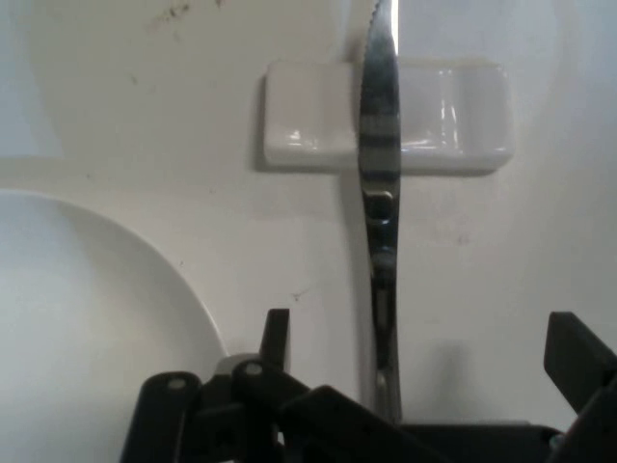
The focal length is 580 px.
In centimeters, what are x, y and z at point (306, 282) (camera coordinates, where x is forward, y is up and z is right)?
(24.7, -2.2, -0.1)

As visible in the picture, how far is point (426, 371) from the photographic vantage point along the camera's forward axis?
24.4cm

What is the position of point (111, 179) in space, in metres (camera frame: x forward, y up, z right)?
(0.250, 0.022, -0.084)

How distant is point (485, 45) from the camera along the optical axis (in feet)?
0.873

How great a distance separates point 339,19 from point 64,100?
12.6 centimetres

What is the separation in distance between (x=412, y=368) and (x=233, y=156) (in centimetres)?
11.8

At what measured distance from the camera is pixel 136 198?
249mm

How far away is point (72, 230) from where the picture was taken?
227 millimetres

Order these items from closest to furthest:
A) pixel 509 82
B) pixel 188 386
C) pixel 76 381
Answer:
pixel 188 386 → pixel 76 381 → pixel 509 82

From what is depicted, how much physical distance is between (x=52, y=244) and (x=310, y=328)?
0.355ft

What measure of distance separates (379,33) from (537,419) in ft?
0.566

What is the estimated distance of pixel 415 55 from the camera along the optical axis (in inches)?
10.32

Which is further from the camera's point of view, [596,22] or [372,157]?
[596,22]

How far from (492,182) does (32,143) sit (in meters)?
0.199

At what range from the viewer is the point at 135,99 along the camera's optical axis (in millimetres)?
255

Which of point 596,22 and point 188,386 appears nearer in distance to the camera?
point 188,386

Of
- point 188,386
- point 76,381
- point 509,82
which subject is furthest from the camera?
point 509,82

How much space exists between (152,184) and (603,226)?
196mm

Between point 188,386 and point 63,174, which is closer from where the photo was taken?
point 188,386

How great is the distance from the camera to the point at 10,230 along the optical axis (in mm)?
228

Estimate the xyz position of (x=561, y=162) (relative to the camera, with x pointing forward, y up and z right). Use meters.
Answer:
(0.260, 0.030, 0.112)

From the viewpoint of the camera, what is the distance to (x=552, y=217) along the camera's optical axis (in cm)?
25.6

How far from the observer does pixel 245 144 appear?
0.254 m
